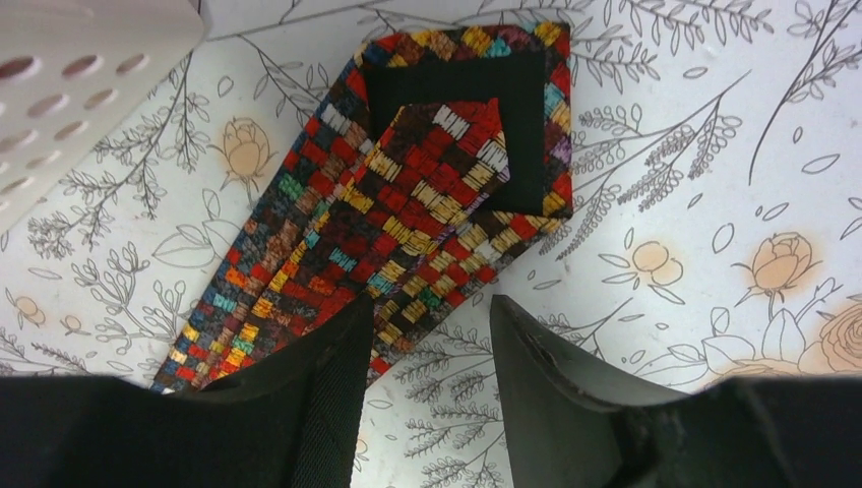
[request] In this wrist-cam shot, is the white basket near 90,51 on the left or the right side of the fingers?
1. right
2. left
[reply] 2
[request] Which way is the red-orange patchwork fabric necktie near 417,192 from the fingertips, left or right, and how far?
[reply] left 0.5 cm
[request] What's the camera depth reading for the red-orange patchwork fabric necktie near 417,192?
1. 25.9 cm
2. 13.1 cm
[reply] 2
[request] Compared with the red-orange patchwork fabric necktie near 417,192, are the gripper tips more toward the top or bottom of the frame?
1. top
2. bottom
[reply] 2
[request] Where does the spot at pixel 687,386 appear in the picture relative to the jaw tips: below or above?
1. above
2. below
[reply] 2
